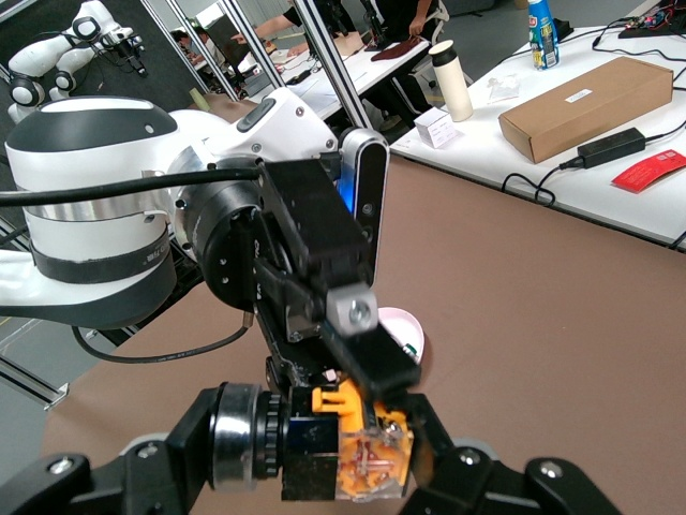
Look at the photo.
1. Need the farther of the surface at column 125, row 420 and the surface at column 301, row 402 from the camera.
surface at column 125, row 420
2. Need the farther of the surface at column 468, row 219 and the surface at column 118, row 297 from the camera.
surface at column 468, row 219
3. Need the farther of the surface at column 213, row 429 and the surface at column 404, row 158 from the camera.
surface at column 404, row 158
4. Let me check the distance from the surface at column 301, row 402 to the surface at column 404, row 158. Give it in centimetres. Leave out the unit.
115.4
